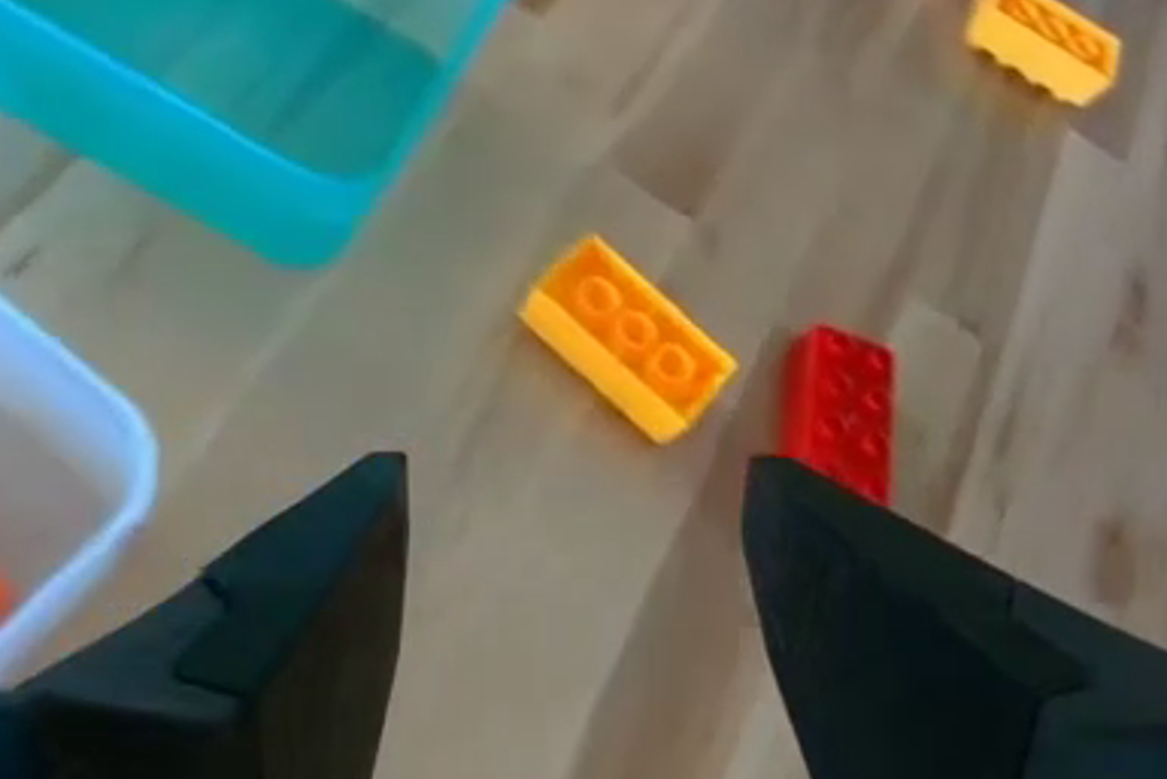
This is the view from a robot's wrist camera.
**Question:** Say how far the yellow block located at 1047,40 is from the yellow-orange block located at 601,313. Tell me briefly.
**Answer:** Best guess: 27.9 cm.

**Question:** Is the yellow-orange block located at 601,313 small enough across to fit a 2.2 cm opening? Reply YES or NO.
**Answer:** NO

**Question:** how long the yellow block located at 1047,40 in real life
Tell me briefly.
**Answer:** Roughly 7.2 cm.

**Question:** will need to grip the yellow block located at 1047,40, how wide is it
Tell me briefly.
**Answer:** Just about 3.7 cm.

**Question:** What is the longest dimension of the yellow-orange block located at 601,313? Tell me briefly.
**Answer:** Somewhere around 6.6 cm.

